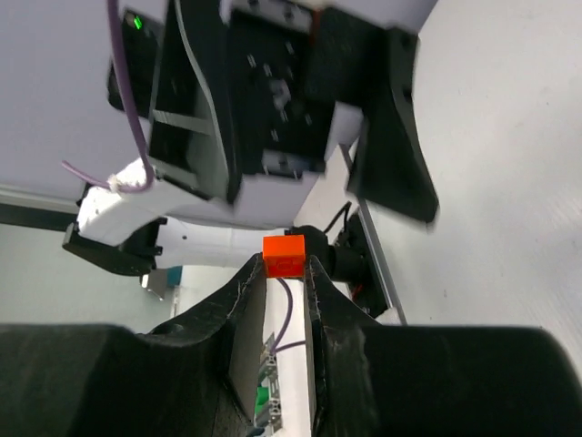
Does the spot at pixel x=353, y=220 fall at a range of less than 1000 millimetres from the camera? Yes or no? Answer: Yes.
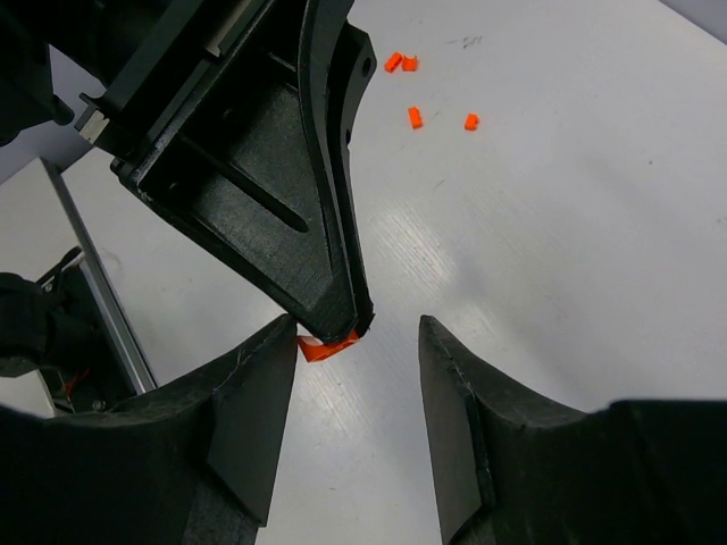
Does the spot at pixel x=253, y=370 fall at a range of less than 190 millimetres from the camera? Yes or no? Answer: Yes.
